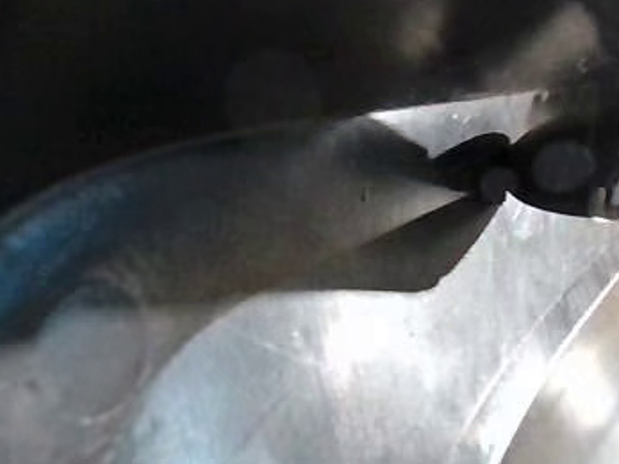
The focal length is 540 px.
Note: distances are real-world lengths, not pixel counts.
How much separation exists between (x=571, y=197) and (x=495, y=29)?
0.141 ft

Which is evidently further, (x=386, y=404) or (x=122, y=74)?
(x=386, y=404)

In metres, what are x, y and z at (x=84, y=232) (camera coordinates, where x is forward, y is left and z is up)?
(0.074, 0.030, 0.000)

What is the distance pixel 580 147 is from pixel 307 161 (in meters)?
0.051

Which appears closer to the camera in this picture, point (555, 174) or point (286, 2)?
point (286, 2)

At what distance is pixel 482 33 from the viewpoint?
80 mm

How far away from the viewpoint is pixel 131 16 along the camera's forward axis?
0.064 metres

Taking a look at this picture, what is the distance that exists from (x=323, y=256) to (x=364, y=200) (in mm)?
14

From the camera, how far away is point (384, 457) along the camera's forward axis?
4.06 inches

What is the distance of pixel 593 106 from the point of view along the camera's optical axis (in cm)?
9.1

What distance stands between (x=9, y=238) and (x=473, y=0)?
0.233 ft

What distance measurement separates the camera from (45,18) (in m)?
0.061

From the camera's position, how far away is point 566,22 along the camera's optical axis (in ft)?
0.260

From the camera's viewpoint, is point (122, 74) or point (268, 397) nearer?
point (122, 74)

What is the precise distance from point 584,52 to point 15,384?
3.74 inches

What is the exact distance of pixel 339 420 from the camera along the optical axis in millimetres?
98

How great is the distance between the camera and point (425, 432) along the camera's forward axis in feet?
0.353

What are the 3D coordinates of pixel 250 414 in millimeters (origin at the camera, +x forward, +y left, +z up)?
(86, 9, -29)

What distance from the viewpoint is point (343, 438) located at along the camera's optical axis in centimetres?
9.8

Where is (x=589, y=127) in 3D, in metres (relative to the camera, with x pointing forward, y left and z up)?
(0.094, -0.050, 0.019)
